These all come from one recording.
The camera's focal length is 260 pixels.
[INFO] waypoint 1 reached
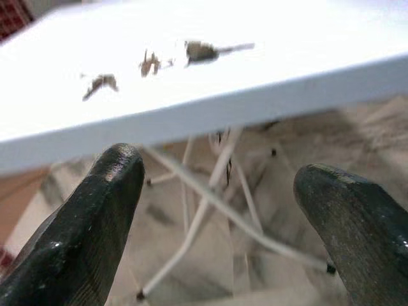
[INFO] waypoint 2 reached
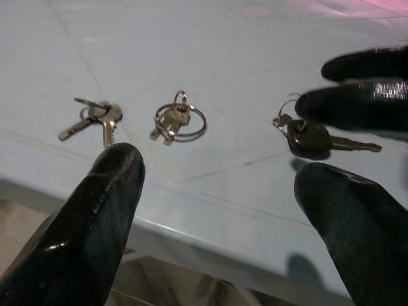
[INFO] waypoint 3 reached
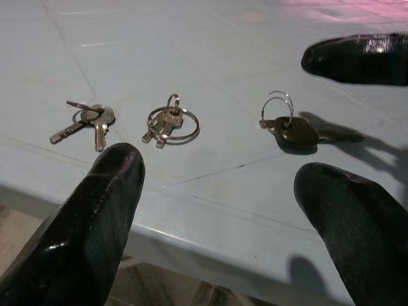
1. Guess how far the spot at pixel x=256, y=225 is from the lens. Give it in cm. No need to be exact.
15
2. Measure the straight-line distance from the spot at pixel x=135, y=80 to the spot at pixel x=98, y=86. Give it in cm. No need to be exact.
3
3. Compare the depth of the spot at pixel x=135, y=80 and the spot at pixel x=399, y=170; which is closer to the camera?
spot at pixel x=399, y=170
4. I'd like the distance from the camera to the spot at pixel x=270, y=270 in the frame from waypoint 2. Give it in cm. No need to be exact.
14
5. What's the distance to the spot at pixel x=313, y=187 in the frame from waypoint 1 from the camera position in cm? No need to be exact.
9
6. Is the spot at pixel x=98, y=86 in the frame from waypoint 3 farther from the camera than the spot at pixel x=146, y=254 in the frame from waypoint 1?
No
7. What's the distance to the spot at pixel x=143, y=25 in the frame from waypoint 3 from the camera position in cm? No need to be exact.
35
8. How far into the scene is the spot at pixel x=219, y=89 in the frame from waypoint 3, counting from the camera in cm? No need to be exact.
25
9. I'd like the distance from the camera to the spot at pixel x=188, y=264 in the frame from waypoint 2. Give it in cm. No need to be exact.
16
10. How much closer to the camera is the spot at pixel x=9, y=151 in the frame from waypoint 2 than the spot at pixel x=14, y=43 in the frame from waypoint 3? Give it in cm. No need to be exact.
11
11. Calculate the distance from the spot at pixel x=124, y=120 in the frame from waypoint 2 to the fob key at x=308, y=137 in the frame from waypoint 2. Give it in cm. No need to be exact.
15
